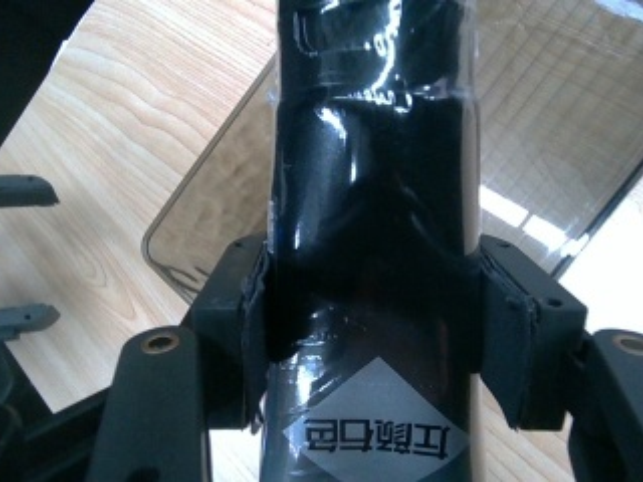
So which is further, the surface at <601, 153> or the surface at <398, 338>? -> the surface at <601, 153>
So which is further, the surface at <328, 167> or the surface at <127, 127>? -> the surface at <127, 127>
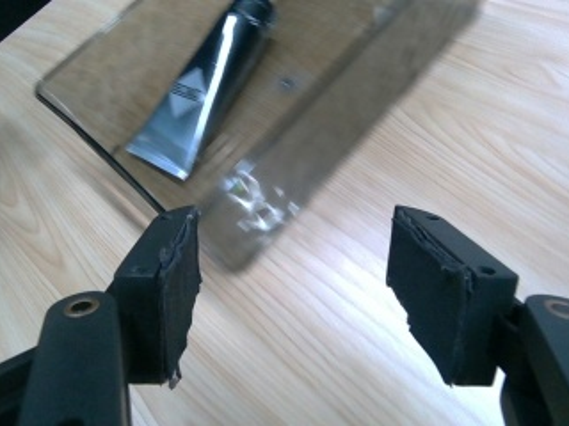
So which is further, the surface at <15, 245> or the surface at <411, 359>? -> the surface at <15, 245>
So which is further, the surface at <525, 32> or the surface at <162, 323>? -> the surface at <525, 32>
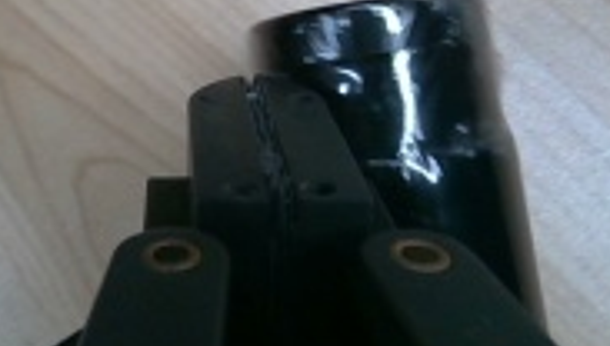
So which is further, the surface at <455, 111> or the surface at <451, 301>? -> the surface at <455, 111>
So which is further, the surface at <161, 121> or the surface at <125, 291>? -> the surface at <161, 121>
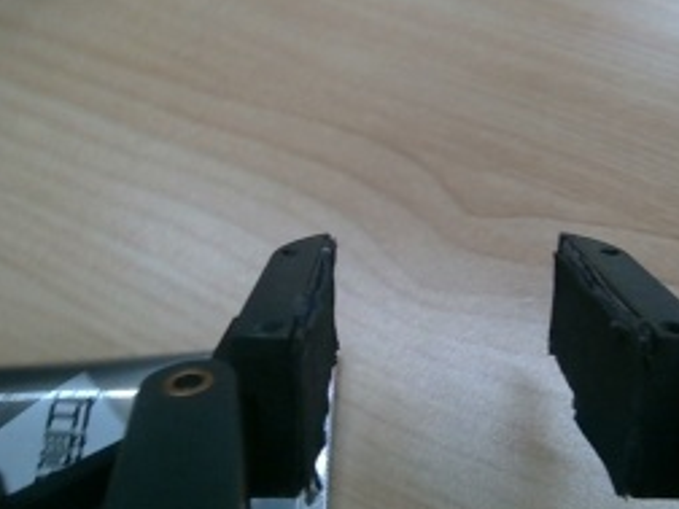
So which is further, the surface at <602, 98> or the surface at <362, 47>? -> the surface at <362, 47>
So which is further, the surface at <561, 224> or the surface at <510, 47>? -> the surface at <510, 47>
